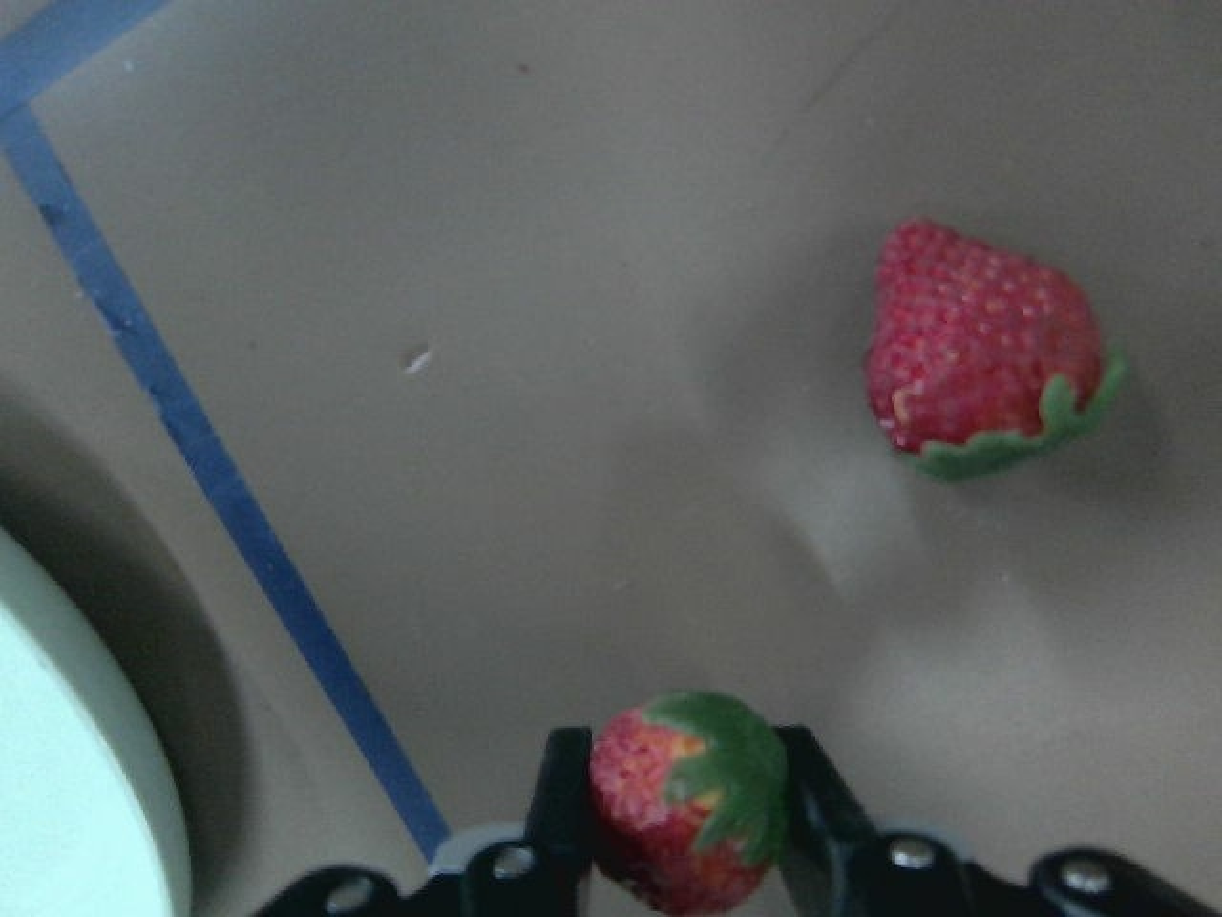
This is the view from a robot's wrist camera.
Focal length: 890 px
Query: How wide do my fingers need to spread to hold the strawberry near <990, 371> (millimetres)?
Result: 30
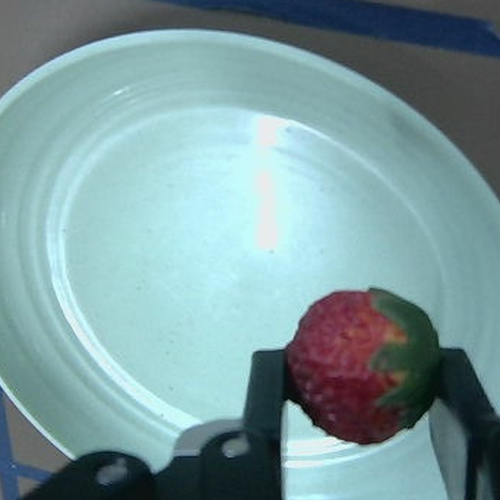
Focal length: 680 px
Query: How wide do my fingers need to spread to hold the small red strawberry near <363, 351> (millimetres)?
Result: 31
